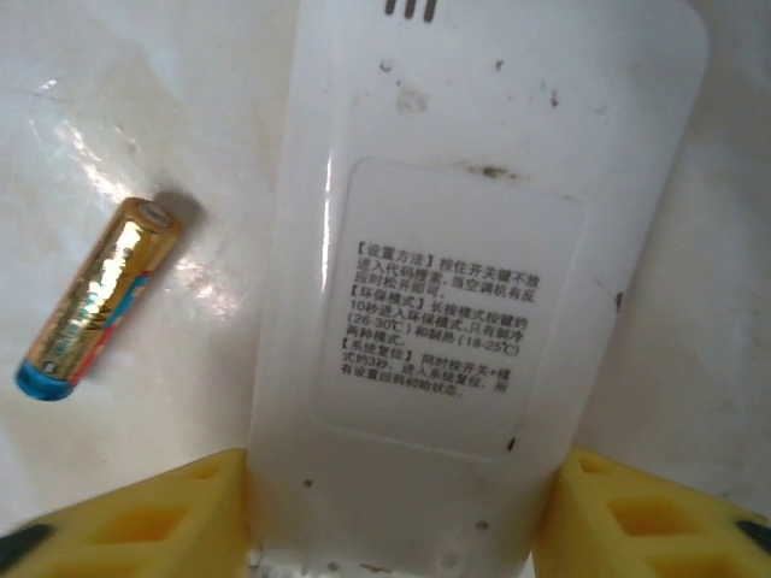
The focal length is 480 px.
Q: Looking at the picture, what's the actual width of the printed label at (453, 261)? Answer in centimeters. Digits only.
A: 3.3
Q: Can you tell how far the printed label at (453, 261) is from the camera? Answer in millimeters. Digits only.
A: 69
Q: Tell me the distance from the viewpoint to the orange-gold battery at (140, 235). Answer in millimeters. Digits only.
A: 79
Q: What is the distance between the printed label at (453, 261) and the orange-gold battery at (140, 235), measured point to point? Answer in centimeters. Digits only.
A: 5.3
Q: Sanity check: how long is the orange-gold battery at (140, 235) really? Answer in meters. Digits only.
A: 0.043
